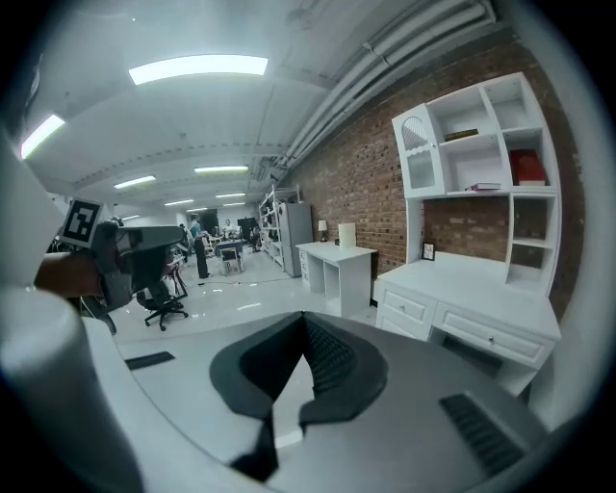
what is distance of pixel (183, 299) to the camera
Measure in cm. ~209.0 cm.
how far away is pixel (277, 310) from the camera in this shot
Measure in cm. ~185.0 cm.
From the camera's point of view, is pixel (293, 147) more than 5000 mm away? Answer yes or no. No.
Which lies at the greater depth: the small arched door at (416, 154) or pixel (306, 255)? Pixel (306, 255).
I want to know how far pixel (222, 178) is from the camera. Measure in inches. ~166.8 in.
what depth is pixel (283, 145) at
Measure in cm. ~300.9 cm.
